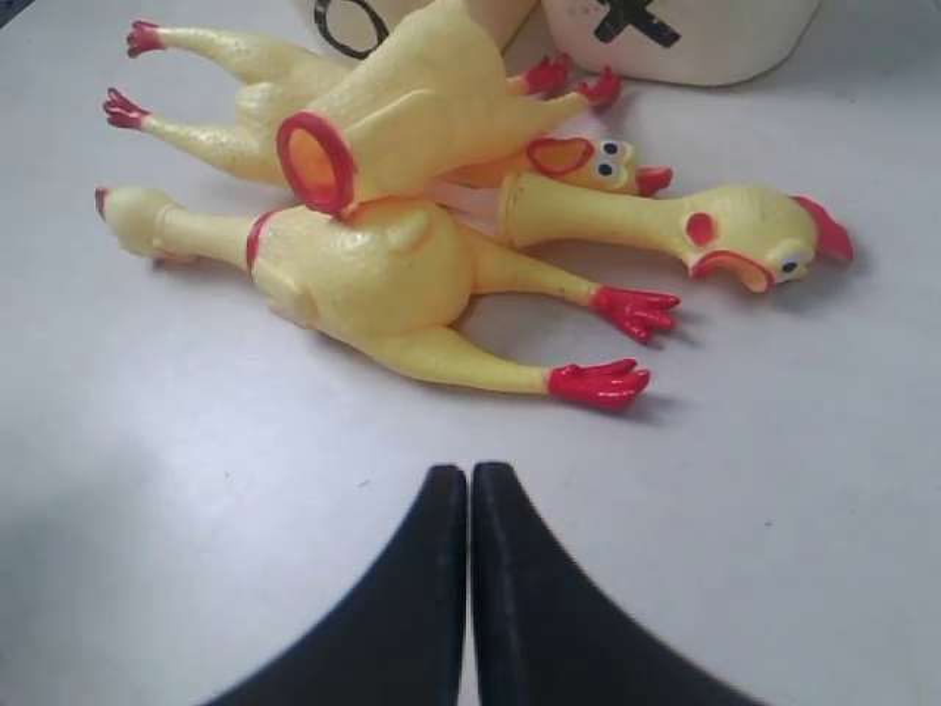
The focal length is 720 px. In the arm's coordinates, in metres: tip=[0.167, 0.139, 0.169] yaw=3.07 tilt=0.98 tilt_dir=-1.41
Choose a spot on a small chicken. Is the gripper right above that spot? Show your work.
Small chicken: pixel (384, 280)
Spot straight below the gripper: (615, 681)
Offset right in the image: about -0.082 m
Offset up in the image: about 0.163 m
Image right, in the arm's axes = (cos(yaw), sin(yaw)) = (cos(3.07), sin(3.07)) = (-0.997, 0.072)
Image up, in the arm's axes = (-sin(yaw), cos(yaw)) = (-0.072, -0.997)
Move = offset right * image right + offset up * image up = -0.082 * (-0.997, 0.072) + 0.163 * (-0.072, -0.997) = (0.070, -0.168) m
Goal = tip + move = (0.167, 0.139) + (0.070, -0.168) = (0.237, -0.029) m
Distance to move = sqrt(0.070^2 + (-0.168)^2) = 0.182 m
Lined up (within 0.02 m)? 0.182 >= 0.02, so no
